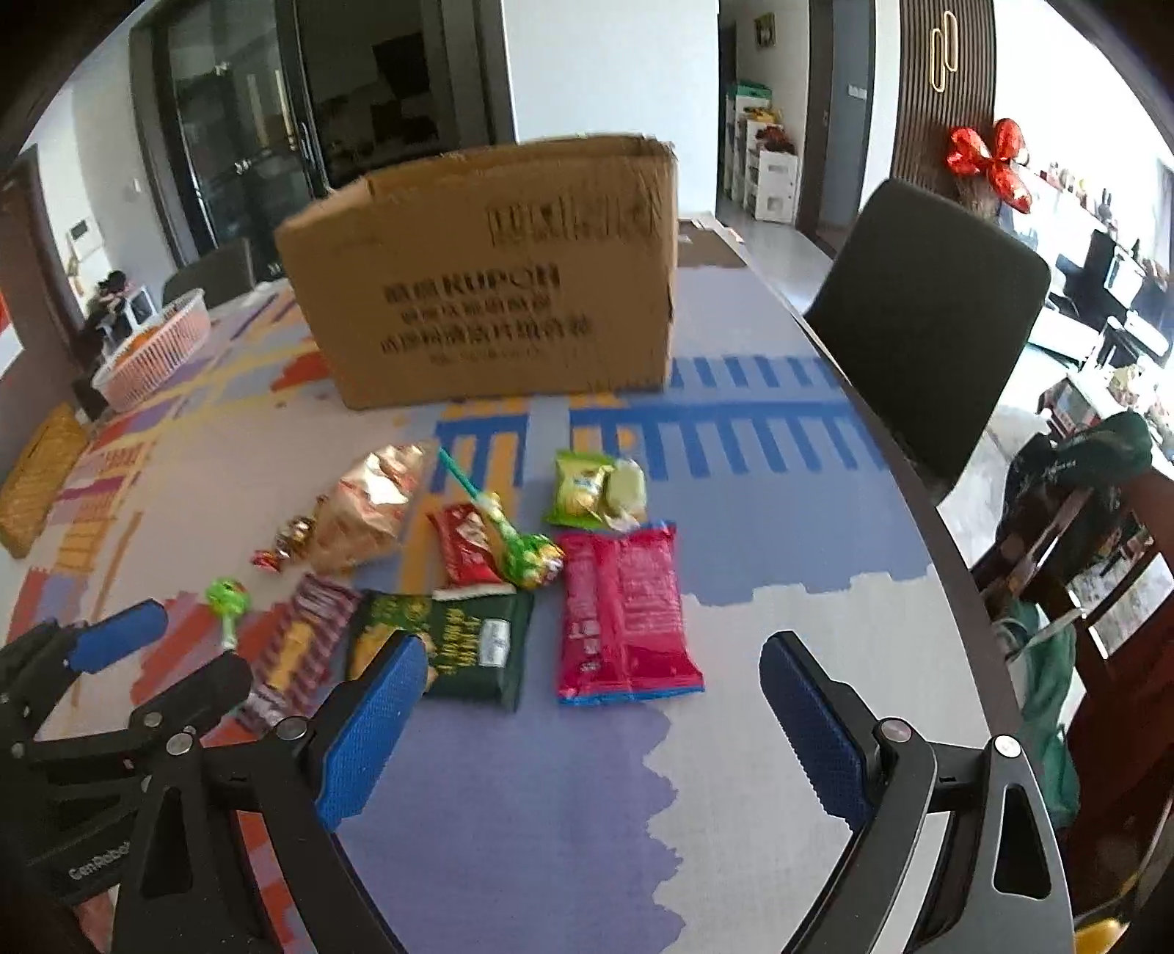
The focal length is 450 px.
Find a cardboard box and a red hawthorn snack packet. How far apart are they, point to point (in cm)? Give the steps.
Cardboard box: pixel (503, 269), depth ~ 21.4 cm
Red hawthorn snack packet: pixel (625, 650), depth ~ 16.7 cm
Gap across the image ~ 19.1 cm
Depth gap = 21.4 - 16.7 = 4.7 cm
Total distance = sqrt(gap across the image**2 + depth gap**2) = sqrt(19.1**2 + 4.7**2) = 19.7 cm
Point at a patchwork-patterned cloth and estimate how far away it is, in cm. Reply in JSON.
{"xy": [548, 826], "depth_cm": 13.7}
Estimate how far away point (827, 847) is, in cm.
11.9
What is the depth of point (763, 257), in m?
2.317
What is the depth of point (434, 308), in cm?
23.2
